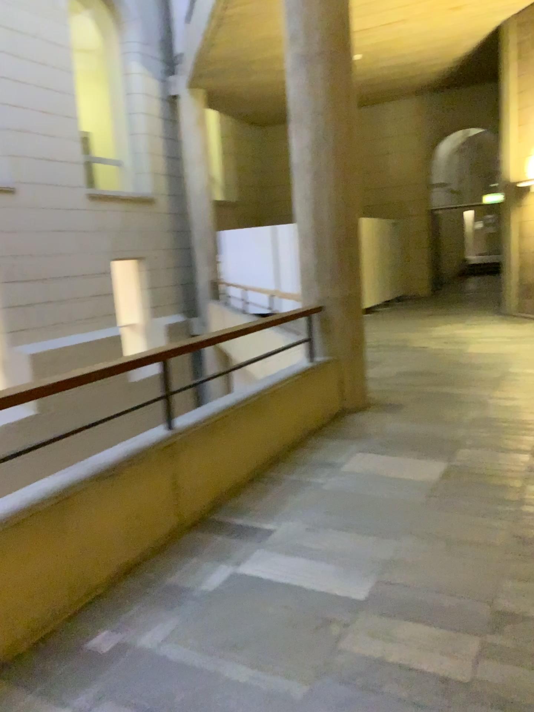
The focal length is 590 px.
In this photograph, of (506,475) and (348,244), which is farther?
(348,244)

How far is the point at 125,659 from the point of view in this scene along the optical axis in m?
2.07

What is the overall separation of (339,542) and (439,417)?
2.10m

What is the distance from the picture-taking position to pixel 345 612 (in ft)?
7.43

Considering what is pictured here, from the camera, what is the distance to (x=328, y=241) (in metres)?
4.78

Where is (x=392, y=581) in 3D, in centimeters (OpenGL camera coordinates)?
(52, -96, -244)

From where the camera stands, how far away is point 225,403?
3.64 meters

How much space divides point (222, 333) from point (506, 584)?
192 centimetres

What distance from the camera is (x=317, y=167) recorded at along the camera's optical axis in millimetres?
4664

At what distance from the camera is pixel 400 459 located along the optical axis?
12.6 ft

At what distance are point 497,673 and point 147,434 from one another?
1.83m

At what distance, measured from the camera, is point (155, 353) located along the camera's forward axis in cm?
301

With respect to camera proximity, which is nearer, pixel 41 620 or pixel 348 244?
pixel 41 620

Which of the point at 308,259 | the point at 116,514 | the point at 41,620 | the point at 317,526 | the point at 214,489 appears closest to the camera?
the point at 41,620

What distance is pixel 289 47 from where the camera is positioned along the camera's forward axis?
15.1 feet

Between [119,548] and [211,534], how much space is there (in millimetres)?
474

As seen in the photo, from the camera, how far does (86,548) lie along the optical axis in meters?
2.51

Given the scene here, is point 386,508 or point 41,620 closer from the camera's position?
point 41,620

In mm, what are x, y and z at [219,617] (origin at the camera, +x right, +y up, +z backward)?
(-177, -1035, -2281)

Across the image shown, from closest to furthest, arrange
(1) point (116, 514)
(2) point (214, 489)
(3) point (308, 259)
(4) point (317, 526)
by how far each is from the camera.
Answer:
(1) point (116, 514), (4) point (317, 526), (2) point (214, 489), (3) point (308, 259)

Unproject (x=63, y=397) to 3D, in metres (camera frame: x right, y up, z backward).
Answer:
(-0.86, -0.21, -2.54)

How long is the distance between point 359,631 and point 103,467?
1282mm

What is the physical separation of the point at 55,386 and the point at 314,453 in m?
2.09
